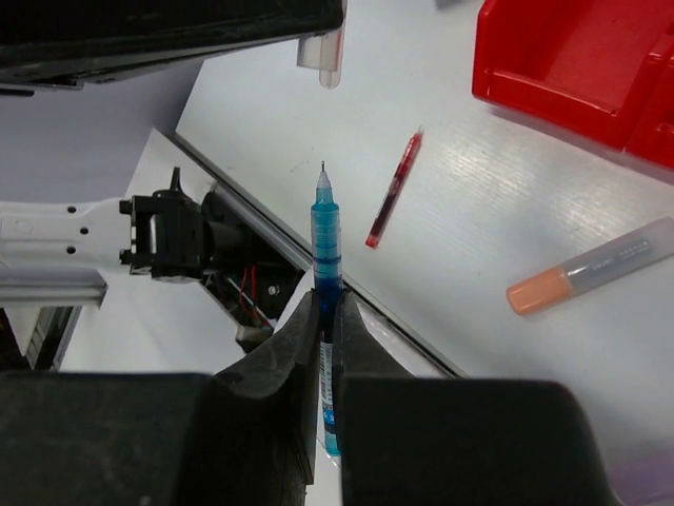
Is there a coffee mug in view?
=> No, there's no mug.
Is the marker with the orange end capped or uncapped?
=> It looks capped.
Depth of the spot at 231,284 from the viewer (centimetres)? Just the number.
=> 52.0
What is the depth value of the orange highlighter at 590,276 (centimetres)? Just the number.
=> 29.1
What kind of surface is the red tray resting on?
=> It is resting on a smooth, whitish tabletop.
